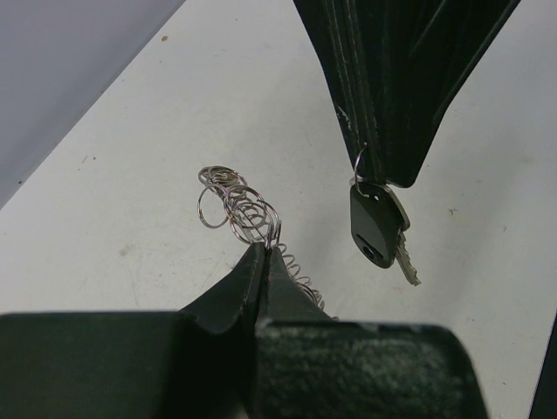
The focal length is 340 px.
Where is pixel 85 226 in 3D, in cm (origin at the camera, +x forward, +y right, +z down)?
(46.8, -26.7, 2.4)

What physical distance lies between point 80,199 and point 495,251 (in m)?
0.53

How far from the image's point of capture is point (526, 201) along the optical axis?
0.34m

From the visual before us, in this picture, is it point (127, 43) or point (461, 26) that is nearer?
point (461, 26)

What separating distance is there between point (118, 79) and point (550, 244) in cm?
67.2

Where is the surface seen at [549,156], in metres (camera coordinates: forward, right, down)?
(0.359, 0.285, -0.056)

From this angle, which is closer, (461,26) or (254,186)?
(461,26)

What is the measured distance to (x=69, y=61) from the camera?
0.58 metres

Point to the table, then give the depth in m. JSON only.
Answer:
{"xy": [130, 175], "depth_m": 0.492}

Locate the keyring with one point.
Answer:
(252, 219)

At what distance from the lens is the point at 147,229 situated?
1.442 ft

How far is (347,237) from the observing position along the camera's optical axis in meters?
0.37

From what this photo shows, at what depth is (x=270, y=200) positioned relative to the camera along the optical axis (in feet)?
1.36

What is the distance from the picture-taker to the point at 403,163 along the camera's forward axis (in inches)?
4.30

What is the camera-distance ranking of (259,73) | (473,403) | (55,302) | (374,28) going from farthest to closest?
(259,73)
(55,302)
(374,28)
(473,403)

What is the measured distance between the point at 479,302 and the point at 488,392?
74 millimetres

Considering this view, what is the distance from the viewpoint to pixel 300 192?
41.0cm

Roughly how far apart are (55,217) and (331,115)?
417mm

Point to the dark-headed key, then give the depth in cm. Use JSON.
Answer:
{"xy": [373, 223], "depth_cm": 13.4}

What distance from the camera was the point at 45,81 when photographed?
564mm
